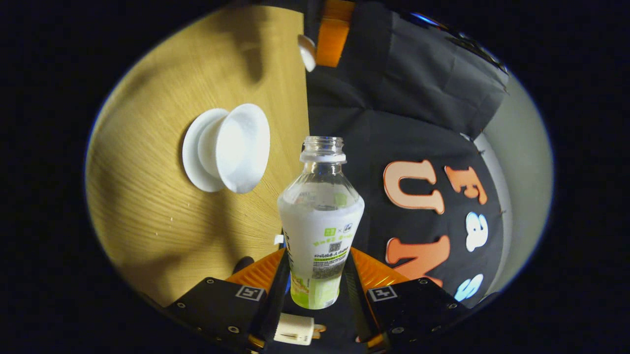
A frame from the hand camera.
Input: how far away is the point at (330, 269) from the camera in this shot
Output: 9.7 cm.
Input: Relative to the camera, is the point at (330, 283) farther off than the point at (390, 161)? (Y/N)
Output: N.
Input: Could you figure out which of the point at (303, 265) and the point at (355, 149) is farther away?
Output: The point at (355, 149).
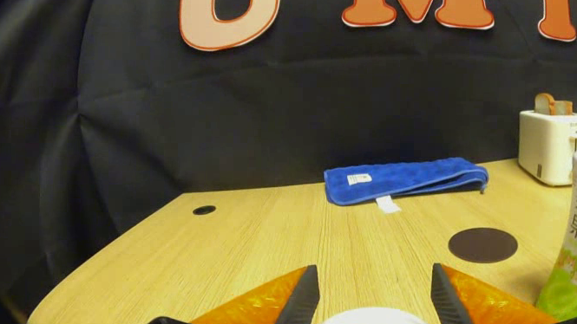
Input: how far away is the point at (342, 78) from the camera in this shot
Output: 58.2 cm.
Input: Relative to the camera, is the folded blue towel at (405, 178) farther off than the dark round coaster at (482, 244)? (Y/N)
Output: Y.
Input: Could you figure out which of the point at (203, 93) and the wooden table at (251, 245) is farther away?
Output: The point at (203, 93).
